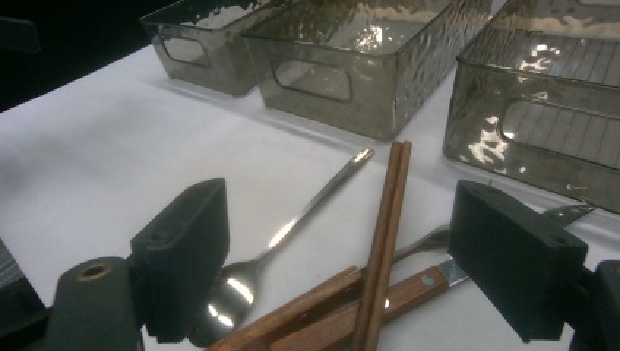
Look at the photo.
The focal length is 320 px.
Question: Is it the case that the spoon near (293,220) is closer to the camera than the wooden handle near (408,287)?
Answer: No

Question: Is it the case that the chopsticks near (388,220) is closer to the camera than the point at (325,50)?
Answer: Yes

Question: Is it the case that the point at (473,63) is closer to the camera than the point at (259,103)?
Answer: Yes

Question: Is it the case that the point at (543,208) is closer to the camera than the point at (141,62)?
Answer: Yes

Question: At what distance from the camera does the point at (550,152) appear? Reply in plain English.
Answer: In camera coordinates, the point at (550,152) has a depth of 18.6 cm.

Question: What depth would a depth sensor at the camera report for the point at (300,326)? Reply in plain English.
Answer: In camera coordinates, the point at (300,326) has a depth of 16.3 cm.

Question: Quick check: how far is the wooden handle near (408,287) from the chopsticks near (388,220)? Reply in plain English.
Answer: A straight line from the wooden handle near (408,287) to the chopsticks near (388,220) would be 3.8 cm long.

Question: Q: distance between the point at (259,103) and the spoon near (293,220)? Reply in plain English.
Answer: The segment joining the point at (259,103) and the spoon near (293,220) has a length of 17.3 cm.

